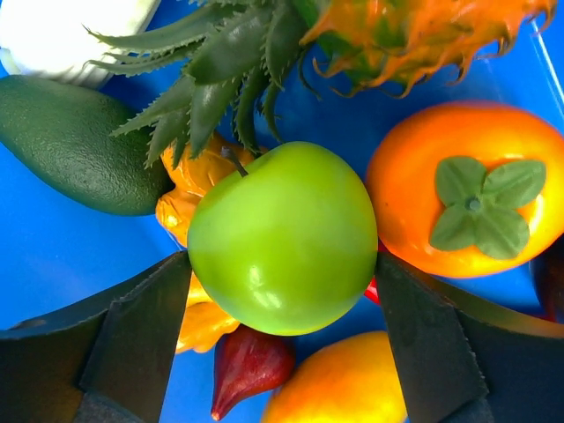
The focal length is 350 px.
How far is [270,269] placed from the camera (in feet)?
0.398

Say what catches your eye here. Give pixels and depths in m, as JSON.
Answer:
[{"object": "green apple", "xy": [282, 221], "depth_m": 0.121}, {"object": "blue bin", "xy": [53, 265], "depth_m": 0.170}]

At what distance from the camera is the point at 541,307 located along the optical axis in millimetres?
201

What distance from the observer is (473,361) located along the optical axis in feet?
0.235

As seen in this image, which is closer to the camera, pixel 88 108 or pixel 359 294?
pixel 359 294

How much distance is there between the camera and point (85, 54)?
162 mm

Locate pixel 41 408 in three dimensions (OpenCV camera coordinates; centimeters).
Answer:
(-4.4, 3.5, 6.2)

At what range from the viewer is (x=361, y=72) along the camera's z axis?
12.2 centimetres

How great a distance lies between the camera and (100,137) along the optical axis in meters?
0.164

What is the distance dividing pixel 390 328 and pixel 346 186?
0.055m

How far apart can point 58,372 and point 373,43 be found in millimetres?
116

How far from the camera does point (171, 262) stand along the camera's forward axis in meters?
0.129

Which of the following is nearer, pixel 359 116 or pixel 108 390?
pixel 108 390

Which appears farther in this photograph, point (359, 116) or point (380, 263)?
point (359, 116)

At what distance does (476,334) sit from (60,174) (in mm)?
181

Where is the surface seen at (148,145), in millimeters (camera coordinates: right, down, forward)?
(-70, -36, 176)

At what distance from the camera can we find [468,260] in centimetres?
14.6

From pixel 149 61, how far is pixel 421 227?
13.7 centimetres
